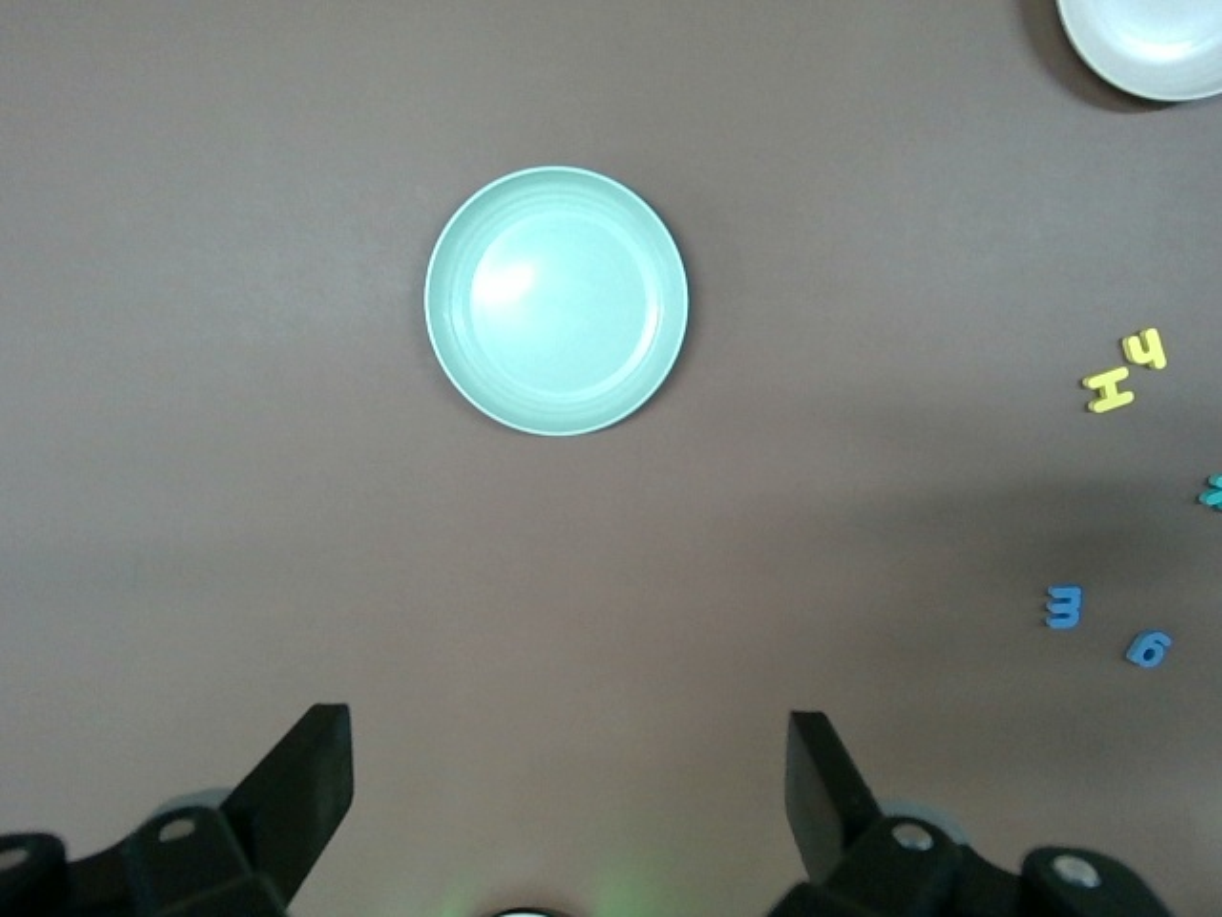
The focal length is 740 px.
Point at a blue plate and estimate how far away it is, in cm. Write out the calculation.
Pixel: (558, 281)
Edges: (556, 167), (556, 434)
Apparent size = 434 - 167 = 267 px
Physical size ~ 20.0 cm
Depth = focal length * physical size / apparent size = 740 * 20.0 / 267 = 55.4 cm
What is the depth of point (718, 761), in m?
0.66
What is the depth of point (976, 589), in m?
0.63
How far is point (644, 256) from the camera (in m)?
0.57
